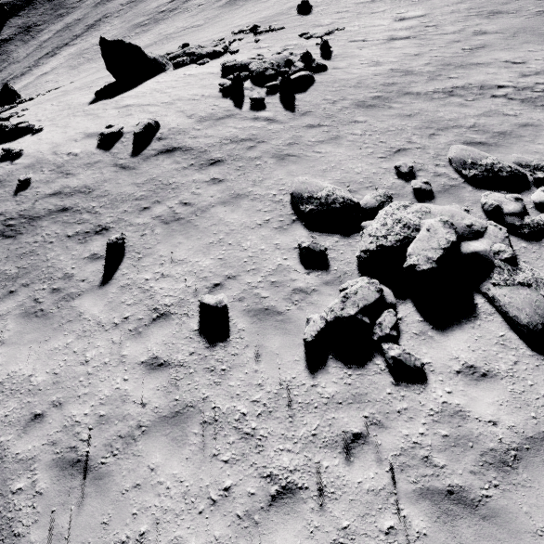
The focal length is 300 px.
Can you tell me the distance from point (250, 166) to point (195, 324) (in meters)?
5.70

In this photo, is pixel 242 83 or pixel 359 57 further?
pixel 359 57

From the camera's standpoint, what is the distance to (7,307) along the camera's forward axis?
7766mm

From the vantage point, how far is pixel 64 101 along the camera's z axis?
59.3ft

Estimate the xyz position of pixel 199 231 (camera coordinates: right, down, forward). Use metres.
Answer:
(-2.01, -1.12, 8.17)

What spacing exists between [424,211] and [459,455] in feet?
16.5

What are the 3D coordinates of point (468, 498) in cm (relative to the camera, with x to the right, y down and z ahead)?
(276, 318, 426)

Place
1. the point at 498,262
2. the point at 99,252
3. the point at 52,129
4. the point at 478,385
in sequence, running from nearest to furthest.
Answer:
1. the point at 478,385
2. the point at 498,262
3. the point at 99,252
4. the point at 52,129

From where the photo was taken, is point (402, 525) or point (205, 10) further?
point (205, 10)

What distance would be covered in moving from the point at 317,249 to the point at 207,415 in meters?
4.17

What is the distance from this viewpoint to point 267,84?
1293 centimetres

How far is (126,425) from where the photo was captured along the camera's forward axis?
5.45 meters

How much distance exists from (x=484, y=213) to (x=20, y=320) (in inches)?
468

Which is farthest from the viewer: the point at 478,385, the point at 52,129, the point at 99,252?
the point at 52,129

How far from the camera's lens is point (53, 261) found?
8501mm

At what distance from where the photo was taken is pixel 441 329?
5770 millimetres

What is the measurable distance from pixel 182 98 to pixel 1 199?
8.36m

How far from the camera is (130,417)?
5525 millimetres

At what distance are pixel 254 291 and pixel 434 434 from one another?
414cm

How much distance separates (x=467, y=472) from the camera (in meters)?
4.42

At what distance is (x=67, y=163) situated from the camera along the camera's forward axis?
11469 mm

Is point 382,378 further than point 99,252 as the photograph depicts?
No

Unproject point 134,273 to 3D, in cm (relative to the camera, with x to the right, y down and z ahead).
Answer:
(-358, 3, 770)
